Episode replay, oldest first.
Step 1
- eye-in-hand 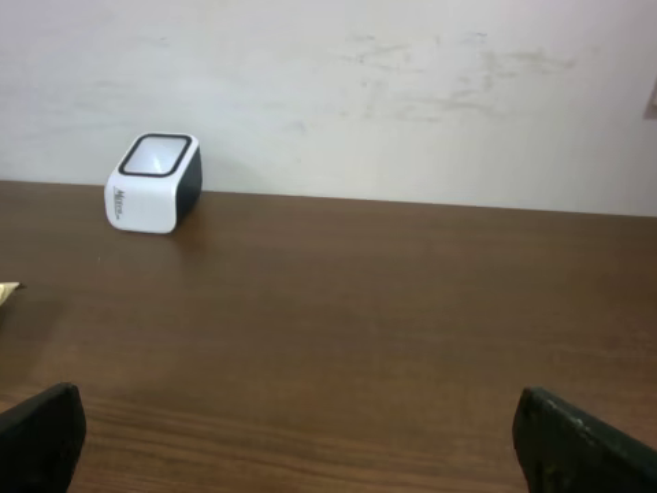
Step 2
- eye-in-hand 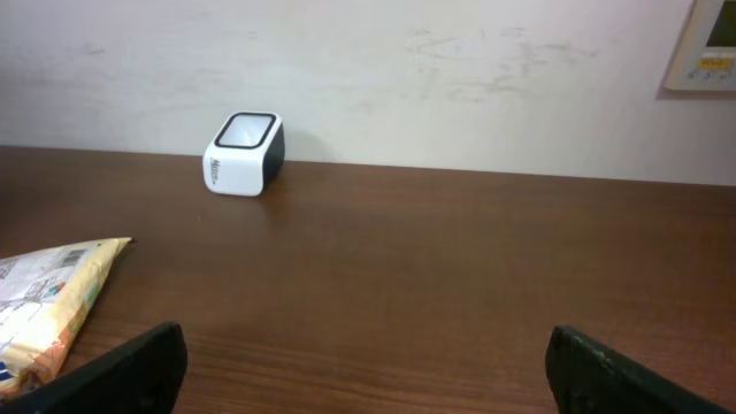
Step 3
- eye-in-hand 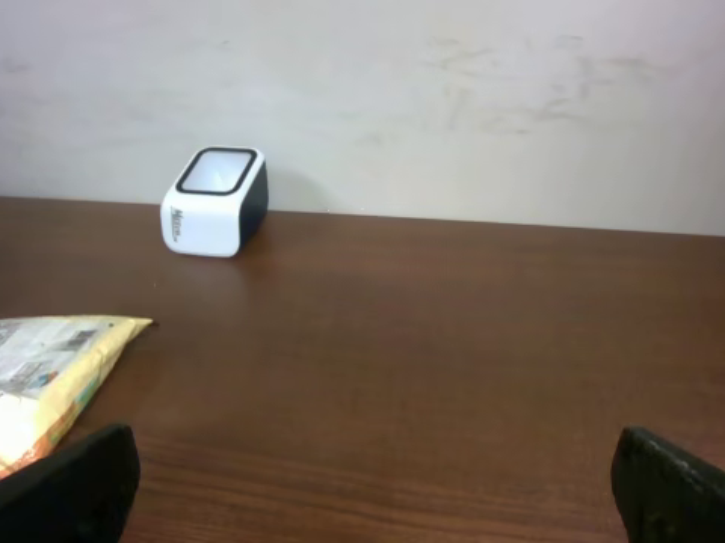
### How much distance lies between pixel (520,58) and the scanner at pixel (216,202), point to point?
36.1cm

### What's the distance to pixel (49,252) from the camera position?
55.3cm

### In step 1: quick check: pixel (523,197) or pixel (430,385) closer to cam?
Pixel (430,385)

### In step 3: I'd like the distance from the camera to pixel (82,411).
34.0cm

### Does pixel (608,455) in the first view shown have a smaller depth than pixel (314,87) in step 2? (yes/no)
Yes

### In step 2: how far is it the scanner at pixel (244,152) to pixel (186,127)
21.1cm

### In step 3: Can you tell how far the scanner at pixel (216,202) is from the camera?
51.8cm

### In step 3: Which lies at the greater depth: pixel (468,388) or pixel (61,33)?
Pixel (61,33)

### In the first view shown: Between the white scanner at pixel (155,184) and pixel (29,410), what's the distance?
46.2cm

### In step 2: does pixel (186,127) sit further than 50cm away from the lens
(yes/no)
Yes

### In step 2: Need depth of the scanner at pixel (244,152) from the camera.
51.5cm

